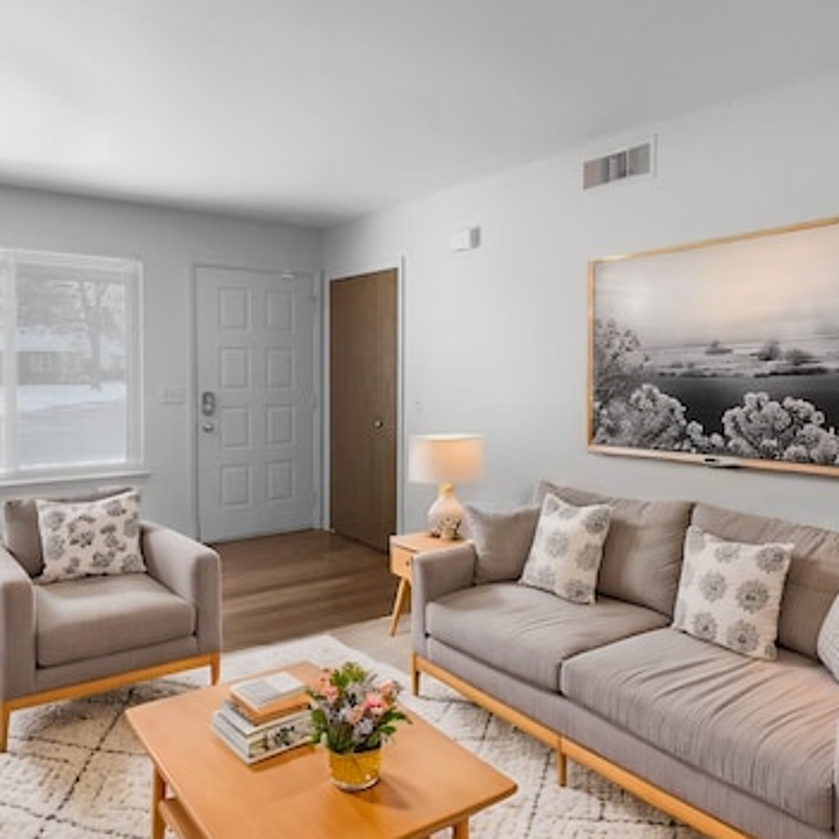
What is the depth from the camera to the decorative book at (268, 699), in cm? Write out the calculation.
Edge pixels: (228, 702), (305, 683)
Physical span parallel to the image plane ≈ 22.7 cm
Span in pixels = √((305 - 228)² + (702 - 683)²) = 79 px
Focal length ≈ 730 px
Depth = focal length × physical span / span in pixels = 730 × 22.7 / 79 = 209.8 cm
